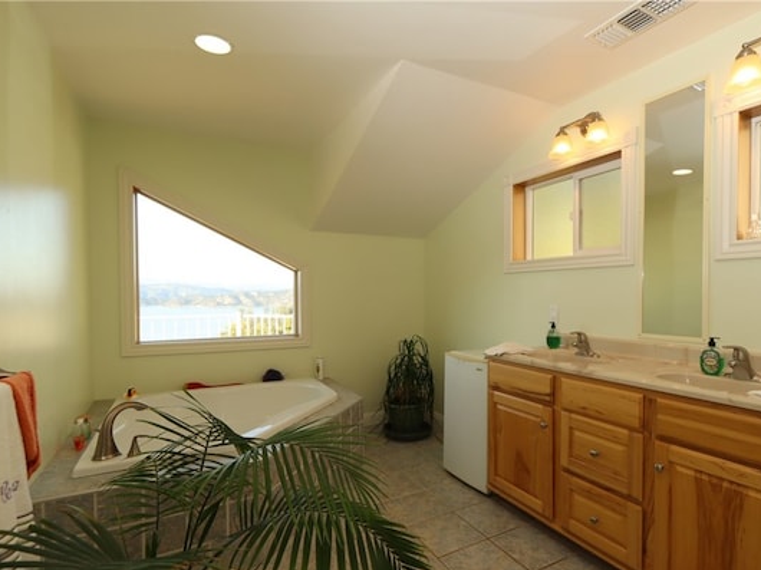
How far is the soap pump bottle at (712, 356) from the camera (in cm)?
170.0
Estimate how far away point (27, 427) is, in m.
1.226
